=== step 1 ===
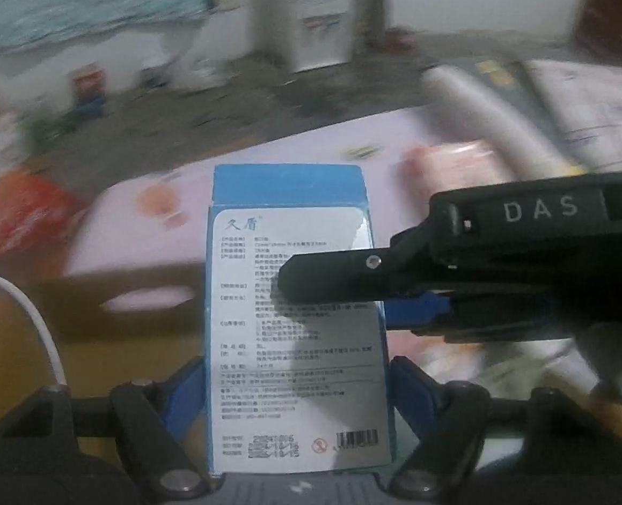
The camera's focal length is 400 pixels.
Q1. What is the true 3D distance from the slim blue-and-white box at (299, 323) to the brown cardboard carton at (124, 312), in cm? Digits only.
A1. 28.8

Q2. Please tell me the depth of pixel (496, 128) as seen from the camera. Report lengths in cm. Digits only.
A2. 48.8

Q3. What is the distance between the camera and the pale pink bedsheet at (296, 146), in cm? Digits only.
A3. 57.2

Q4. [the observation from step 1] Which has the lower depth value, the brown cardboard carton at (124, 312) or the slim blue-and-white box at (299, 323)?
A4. slim blue-and-white box

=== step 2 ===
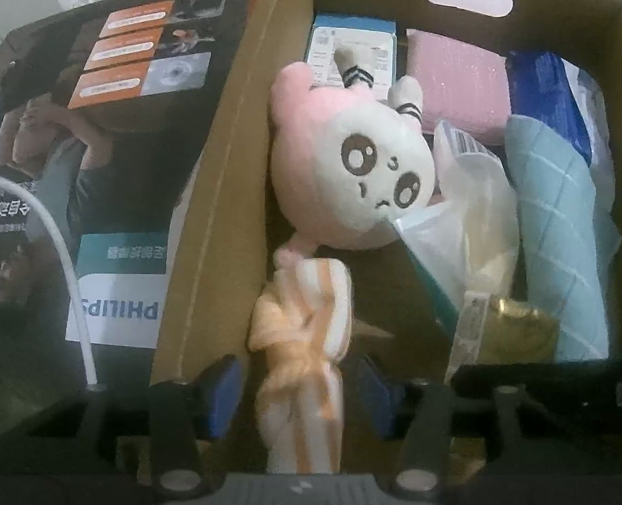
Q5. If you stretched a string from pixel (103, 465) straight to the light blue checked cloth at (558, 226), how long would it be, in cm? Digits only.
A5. 24.3

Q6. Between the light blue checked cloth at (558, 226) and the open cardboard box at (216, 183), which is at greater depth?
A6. light blue checked cloth

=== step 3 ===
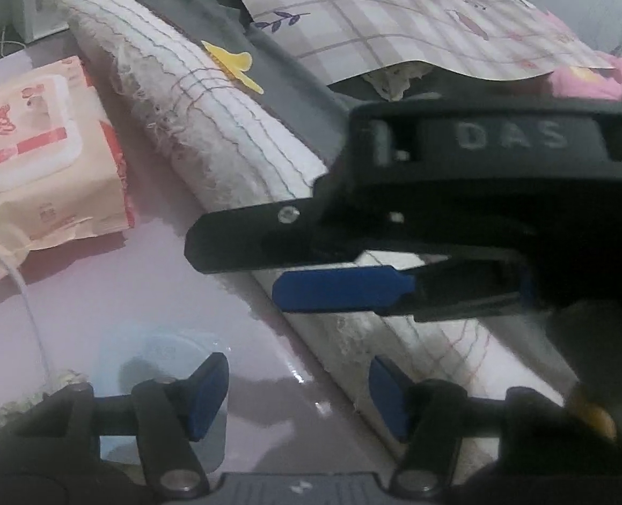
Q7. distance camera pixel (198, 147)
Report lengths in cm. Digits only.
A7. 23.2

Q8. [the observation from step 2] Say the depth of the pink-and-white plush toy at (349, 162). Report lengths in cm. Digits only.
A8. 19.4

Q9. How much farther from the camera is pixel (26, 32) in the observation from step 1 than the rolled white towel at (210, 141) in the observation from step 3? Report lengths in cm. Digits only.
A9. 91.3

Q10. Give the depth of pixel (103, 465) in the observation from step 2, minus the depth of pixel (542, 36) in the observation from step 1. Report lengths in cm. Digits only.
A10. -195.5

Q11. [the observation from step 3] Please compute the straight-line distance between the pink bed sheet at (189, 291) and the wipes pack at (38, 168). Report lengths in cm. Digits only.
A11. 13.0

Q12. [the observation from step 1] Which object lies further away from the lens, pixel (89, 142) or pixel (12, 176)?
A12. pixel (89, 142)

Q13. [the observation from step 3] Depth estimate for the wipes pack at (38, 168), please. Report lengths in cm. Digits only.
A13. 20.9

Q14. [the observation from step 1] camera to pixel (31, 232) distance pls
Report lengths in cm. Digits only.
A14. 100.1

